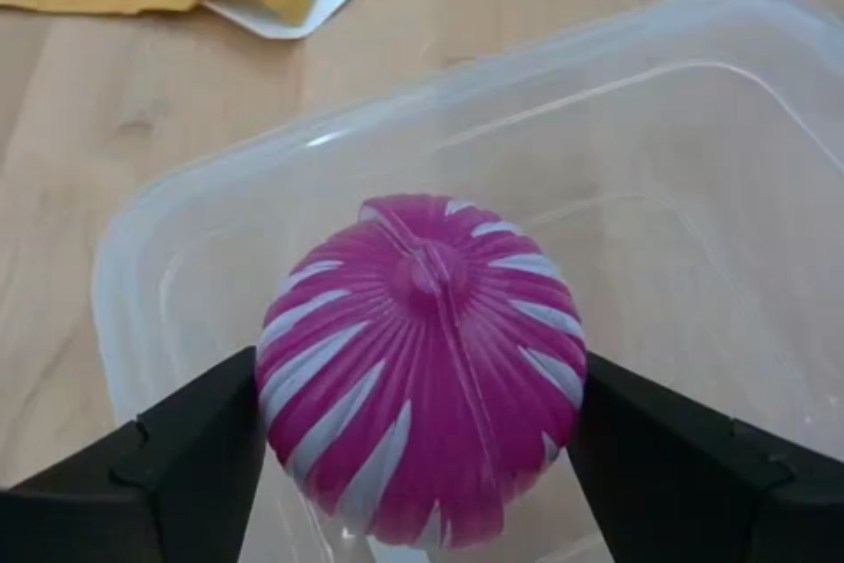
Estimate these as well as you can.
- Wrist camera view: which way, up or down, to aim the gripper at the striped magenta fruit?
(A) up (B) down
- (A)
